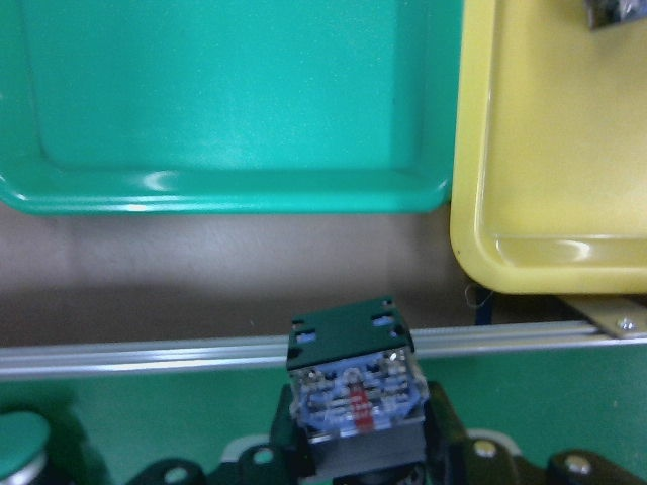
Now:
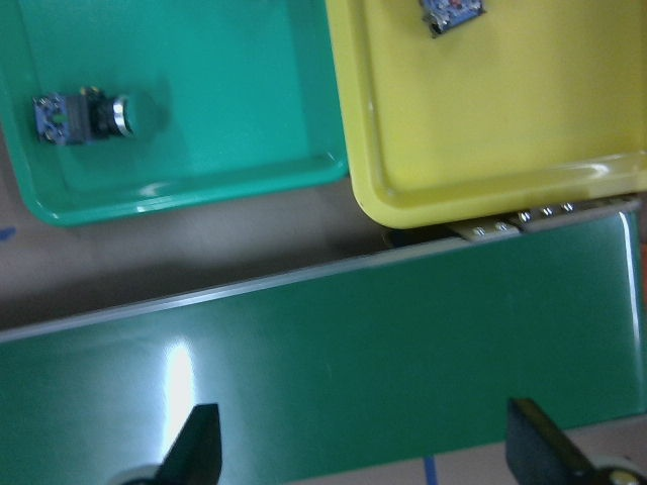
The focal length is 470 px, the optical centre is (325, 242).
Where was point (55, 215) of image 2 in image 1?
[20, 196]
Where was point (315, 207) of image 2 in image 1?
[385, 238]
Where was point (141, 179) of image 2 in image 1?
[151, 162]
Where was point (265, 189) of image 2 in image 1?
[327, 206]
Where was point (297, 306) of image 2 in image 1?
hidden
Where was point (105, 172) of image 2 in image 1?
[102, 145]
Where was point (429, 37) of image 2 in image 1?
[587, 28]
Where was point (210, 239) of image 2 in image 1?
[234, 259]
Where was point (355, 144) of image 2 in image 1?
[468, 164]
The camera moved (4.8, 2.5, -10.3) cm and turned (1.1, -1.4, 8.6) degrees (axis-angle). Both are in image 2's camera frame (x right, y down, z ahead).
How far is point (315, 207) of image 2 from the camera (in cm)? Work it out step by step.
Match in image 1: (385, 238)
Lens distortion: small
Without the rotation = (385, 238) rotated by (-1.1, 1.4, -8.6) degrees = (396, 237)
Parallax in x = 396 - 315 = 81 px
Pixels from centre = 396 - 325 = 71 px
Depth = (focal length * move right - pixels from centre * move ahead) / parallax = (470 * 4.8 - 71 * (-10.3)) / 81 = (2256 - (-731.3)) / 81 = 2987.3 / 81 = 36.9 cm
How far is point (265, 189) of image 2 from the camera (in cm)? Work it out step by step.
Match in image 1: (327, 206)
Lens distortion: small
Without the rotation = (327, 206) rotated by (-1.1, 1.4, -8.6) degrees = (334, 214)
Parallax in x = 334 - 265 = 69 px
Pixels from centre = 334 - 325 = 9 px
Depth = (focal length * move right - pixels from centre * move ahead) / parallax = (470 * 4.8 - 9 * (-10.3)) / 69 = (2256 - (-92.7)) / 69 = 2348.7 / 69 = 34.0 cm
